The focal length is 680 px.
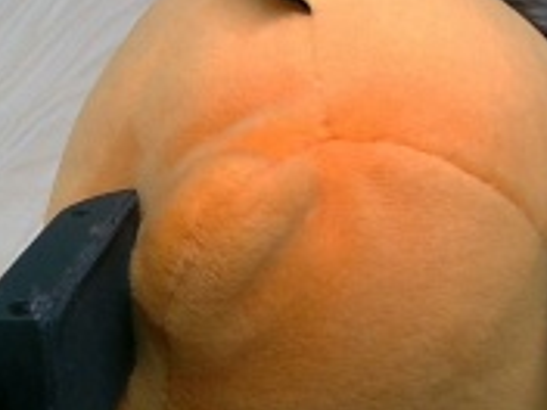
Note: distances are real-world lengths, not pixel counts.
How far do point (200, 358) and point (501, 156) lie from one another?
0.045 meters

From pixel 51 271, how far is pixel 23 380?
0.012m

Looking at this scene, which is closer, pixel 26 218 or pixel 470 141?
pixel 470 141

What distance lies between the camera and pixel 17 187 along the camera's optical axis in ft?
0.775

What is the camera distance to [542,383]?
9.1 cm

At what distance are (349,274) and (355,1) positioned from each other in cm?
3.6

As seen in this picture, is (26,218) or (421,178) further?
(26,218)

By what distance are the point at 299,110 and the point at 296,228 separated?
0.014m

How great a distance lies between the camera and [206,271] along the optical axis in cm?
7.8

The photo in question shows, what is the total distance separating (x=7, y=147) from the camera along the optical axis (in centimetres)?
25.0

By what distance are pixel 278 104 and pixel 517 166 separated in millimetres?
32

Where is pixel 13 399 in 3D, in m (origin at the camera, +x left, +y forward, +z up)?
(0.025, 0.067, -0.019)

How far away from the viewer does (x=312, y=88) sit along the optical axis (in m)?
0.082

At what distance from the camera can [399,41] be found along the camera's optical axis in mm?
85

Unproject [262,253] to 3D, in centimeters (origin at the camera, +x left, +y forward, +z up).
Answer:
(0.1, 7.7, -0.5)

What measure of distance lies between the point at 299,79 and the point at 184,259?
0.085ft

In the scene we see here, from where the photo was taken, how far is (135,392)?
0.287ft

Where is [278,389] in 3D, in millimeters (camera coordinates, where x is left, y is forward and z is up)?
(-1, 80, -22)

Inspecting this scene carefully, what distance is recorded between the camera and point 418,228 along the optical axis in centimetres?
7.9

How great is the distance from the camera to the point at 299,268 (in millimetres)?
78
